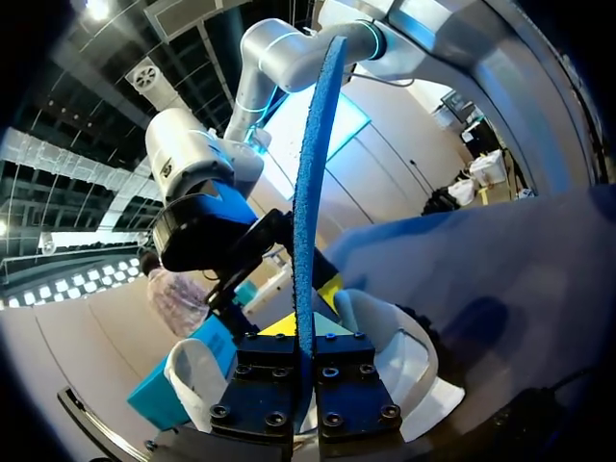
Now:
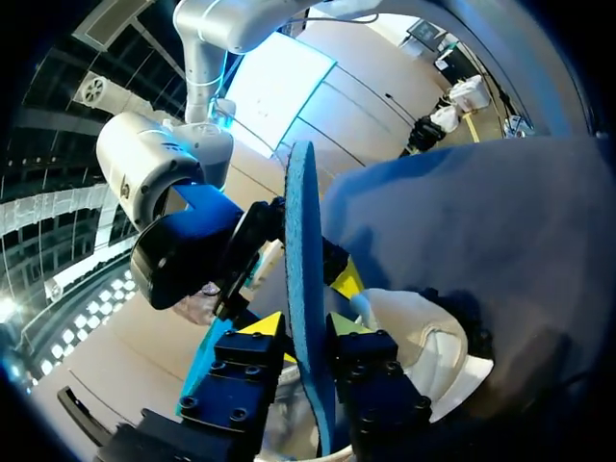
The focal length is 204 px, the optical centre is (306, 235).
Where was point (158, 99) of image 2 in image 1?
[199, 111]
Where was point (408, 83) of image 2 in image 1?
[433, 152]
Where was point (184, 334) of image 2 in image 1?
[159, 340]
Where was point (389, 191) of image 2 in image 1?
[391, 245]
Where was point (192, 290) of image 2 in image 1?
[200, 265]
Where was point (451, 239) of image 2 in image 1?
[438, 286]
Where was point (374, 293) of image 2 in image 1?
[356, 293]
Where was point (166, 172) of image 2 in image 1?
[207, 168]
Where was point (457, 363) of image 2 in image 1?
[424, 374]
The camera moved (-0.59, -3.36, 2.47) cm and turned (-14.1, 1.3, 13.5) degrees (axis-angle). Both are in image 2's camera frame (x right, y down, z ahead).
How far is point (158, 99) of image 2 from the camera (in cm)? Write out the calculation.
Match in image 1: (199, 111)
Lens distortion: too large to triangulate
Depth ≈ 303.7 cm
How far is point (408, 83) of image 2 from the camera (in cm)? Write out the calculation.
Match in image 1: (433, 152)
Lens distortion: too large to triangulate
Depth ≈ 168.5 cm
